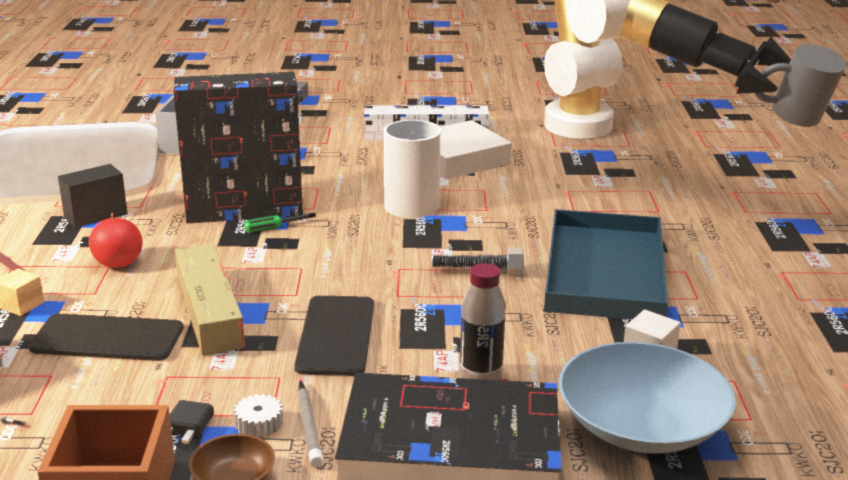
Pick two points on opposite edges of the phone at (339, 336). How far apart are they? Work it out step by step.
Physical span ≈ 7.5 cm
Edges: (302, 331), (368, 340)
Span in pixels = √((368 − 302)² + (340 − 331)²) = 67 px
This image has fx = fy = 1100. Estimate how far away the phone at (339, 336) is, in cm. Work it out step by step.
Distance = focal length × physical span / span in pixels = 1100 × 7.5 / 67 = 123.1 cm
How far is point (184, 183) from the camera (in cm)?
146.4
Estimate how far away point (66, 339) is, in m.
1.214
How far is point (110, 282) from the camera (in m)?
1.346
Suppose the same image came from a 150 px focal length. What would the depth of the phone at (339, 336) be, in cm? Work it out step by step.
Distance = focal length × physical span / span in pixels = 150 × 7.5 / 67 = 16.8 cm
